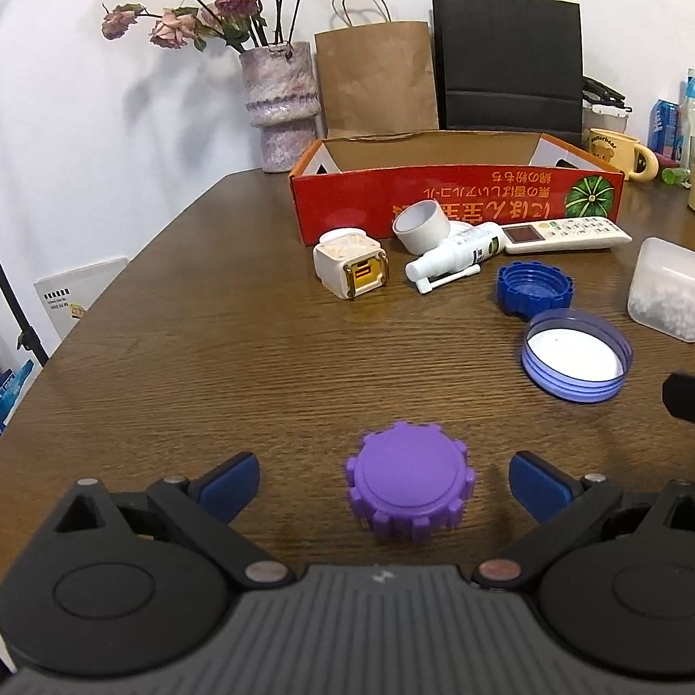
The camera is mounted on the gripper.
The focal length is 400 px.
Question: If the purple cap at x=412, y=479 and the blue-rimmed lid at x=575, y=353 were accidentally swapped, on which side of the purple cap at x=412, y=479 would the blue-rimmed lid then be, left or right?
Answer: Left

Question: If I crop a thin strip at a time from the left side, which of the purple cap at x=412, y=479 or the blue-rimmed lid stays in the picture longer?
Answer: The blue-rimmed lid

